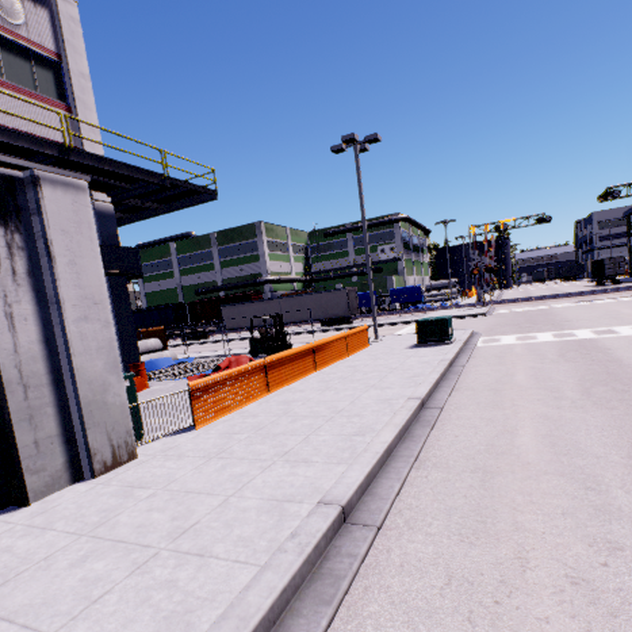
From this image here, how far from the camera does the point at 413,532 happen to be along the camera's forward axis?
15.0 feet

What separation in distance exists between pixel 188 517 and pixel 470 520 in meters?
3.29

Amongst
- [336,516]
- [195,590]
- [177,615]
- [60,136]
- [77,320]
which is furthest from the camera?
[60,136]

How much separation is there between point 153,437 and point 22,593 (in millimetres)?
4803

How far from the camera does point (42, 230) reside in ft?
21.8

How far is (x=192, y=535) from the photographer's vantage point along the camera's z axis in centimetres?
453

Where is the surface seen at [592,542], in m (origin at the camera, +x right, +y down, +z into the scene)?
(2.67, 2.20, 4.06)

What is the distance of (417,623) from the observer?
3.24m

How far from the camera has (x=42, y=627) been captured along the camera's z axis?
3.27 metres

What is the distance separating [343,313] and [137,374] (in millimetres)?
27363

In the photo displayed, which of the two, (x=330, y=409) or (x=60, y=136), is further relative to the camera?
(x=60, y=136)

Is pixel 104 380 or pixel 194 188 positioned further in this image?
pixel 194 188

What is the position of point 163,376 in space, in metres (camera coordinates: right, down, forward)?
(-6.92, 2.81, 19.19)

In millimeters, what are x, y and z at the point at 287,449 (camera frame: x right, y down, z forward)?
(-480, 2266, 7047)

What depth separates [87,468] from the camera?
673cm

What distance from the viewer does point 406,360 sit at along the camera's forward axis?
15.1m

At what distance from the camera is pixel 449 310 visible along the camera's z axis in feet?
142

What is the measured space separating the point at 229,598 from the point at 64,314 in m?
5.19

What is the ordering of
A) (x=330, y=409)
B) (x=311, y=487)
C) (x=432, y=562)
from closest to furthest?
1. (x=432, y=562)
2. (x=311, y=487)
3. (x=330, y=409)

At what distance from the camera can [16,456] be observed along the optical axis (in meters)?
5.87

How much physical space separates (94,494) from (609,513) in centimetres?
662

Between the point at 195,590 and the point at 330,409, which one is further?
the point at 330,409

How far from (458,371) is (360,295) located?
147 ft
